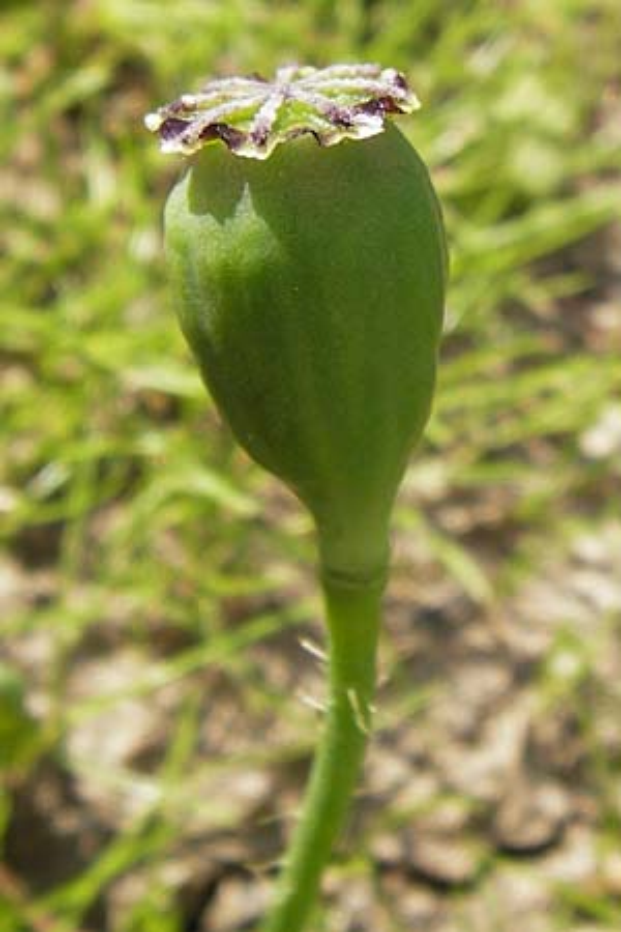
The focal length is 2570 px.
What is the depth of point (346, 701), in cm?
11.0
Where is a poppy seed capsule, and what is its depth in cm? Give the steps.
Pixel: (315, 319)
Endpoints: (286, 141), (365, 576)
Span in pixels = √((365 - 286)² + (576 - 141)²) = 442 px
Actual span ≈ 1.6 cm
Depth = focal length · actual span / span in pixels = 2570 · 1.6 / 442 = 9.3 cm
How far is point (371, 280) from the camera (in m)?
0.092
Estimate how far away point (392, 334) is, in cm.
9.4
